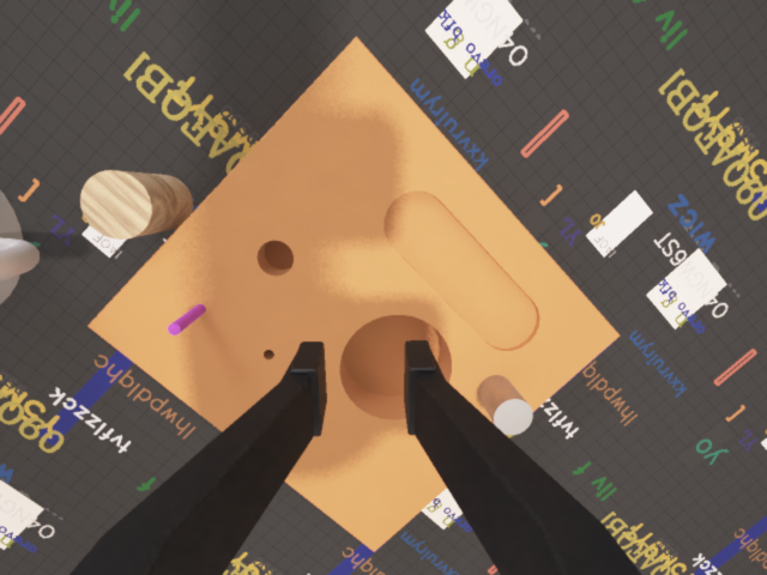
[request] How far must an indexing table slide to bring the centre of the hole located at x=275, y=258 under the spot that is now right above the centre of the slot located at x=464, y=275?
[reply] around 3.0 inches
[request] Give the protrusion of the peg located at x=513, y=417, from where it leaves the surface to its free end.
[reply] around 0.9 inches
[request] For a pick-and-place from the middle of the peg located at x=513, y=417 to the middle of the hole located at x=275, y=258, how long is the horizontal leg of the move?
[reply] around 4.3 inches
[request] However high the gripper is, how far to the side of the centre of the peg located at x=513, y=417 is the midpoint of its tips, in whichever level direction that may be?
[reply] around 2.6 inches
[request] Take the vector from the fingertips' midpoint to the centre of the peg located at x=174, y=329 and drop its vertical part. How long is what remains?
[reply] around 2.6 inches
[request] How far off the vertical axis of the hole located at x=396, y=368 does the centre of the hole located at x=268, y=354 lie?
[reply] around 2.1 inches
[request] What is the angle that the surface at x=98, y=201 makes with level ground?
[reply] around 0°
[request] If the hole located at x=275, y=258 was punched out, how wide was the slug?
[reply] around 0.6 inches
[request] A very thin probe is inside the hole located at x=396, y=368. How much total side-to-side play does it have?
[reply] around 1.9 inches
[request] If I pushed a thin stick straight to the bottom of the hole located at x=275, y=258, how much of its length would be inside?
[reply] around 0.6 inches
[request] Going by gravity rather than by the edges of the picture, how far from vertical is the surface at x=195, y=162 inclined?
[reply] around 90°
